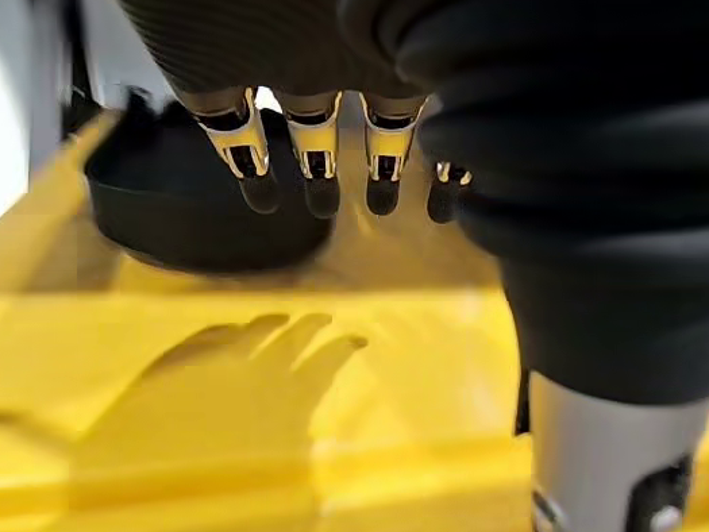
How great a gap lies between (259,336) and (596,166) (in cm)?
18.5

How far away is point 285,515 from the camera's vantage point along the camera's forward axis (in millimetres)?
140

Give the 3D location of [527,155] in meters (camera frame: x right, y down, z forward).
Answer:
(0.021, -0.013, 0.053)

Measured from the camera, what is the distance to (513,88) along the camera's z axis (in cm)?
5.3

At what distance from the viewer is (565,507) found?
0.222 feet

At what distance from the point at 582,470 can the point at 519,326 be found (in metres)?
0.024

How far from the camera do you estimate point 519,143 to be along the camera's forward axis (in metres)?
0.053

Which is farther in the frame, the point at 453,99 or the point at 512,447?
the point at 512,447

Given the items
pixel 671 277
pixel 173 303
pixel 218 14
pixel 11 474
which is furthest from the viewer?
pixel 173 303

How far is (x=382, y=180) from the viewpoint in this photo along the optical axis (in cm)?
17.6

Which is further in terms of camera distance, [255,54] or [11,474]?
[11,474]

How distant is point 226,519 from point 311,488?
0.101ft

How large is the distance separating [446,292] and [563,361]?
204mm

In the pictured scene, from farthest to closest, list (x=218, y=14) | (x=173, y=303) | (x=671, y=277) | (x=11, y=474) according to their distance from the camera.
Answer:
(x=173, y=303) > (x=11, y=474) > (x=218, y=14) > (x=671, y=277)

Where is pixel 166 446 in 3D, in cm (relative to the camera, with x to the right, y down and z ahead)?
(-7.1, 6.8, 15.4)

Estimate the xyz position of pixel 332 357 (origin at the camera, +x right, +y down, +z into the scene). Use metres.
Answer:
(-0.011, 0.045, 0.205)

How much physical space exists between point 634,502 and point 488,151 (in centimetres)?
5.7

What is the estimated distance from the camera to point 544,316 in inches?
2.35

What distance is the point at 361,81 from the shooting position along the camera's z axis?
0.315 ft

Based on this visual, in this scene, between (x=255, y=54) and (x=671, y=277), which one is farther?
(x=255, y=54)

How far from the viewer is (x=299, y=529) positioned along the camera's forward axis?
13.7cm

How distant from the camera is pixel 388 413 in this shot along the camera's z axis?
0.180 m

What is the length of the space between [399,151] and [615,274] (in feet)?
0.402
